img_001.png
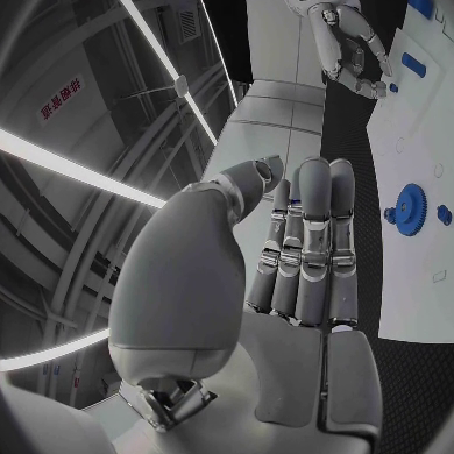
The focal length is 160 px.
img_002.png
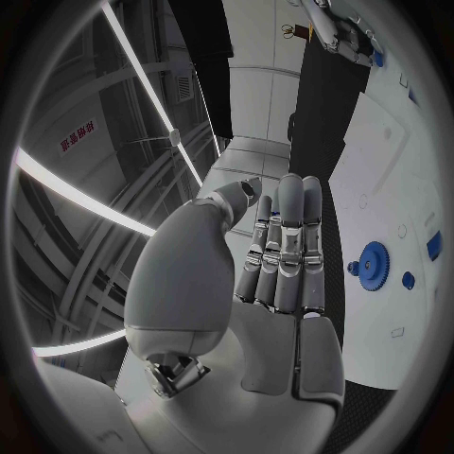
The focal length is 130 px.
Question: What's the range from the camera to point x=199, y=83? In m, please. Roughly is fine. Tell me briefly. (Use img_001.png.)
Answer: Maybe 2.8 meters.

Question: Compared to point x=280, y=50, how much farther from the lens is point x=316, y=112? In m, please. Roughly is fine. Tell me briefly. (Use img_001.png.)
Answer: Just about 0.4 meters.

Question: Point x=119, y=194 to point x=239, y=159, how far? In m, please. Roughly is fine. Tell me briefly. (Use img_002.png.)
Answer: Around 2.1 meters, point to point.

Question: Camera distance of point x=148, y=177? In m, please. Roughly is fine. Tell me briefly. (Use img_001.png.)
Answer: The camera is 2.2 meters from point x=148, y=177.

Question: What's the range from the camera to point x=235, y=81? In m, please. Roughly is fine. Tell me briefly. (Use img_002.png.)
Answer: The camera is 1.2 meters from point x=235, y=81.

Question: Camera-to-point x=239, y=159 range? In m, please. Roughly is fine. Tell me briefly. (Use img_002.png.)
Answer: 2.0 meters, roughly.

